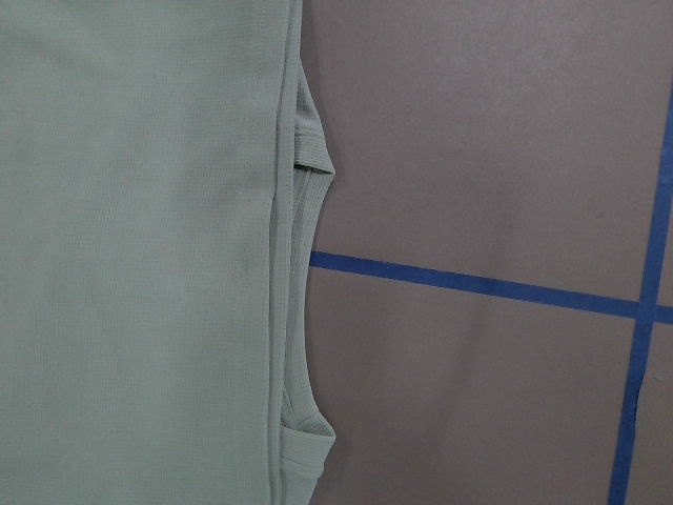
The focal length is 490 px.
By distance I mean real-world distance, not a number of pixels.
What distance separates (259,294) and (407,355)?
99 mm

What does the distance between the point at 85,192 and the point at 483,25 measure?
0.272 m

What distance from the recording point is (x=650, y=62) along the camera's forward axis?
0.946 feet

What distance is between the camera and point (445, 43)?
0.300 meters

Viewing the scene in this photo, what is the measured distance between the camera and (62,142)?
31.8cm

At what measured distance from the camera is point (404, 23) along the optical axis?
0.992ft

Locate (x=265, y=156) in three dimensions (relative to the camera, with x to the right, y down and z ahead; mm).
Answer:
(-45, -60, 306)

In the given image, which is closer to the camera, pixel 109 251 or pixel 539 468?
pixel 539 468

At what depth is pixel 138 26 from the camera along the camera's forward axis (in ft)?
1.041

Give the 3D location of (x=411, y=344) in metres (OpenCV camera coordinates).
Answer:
(0.045, 0.057, 0.295)

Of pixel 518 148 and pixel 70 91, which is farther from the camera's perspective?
pixel 70 91

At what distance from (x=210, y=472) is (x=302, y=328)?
0.343ft

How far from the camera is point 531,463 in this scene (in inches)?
11.29

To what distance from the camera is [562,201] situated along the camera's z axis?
290 millimetres

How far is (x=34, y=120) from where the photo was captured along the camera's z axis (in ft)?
1.050

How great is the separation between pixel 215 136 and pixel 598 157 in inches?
9.25

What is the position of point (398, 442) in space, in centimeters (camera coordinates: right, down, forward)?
(3.6, 11.6, 29.4)

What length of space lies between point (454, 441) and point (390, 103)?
0.685ft

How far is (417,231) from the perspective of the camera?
11.69 inches

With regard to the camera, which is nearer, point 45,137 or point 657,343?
point 657,343

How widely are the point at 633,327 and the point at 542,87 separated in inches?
5.99
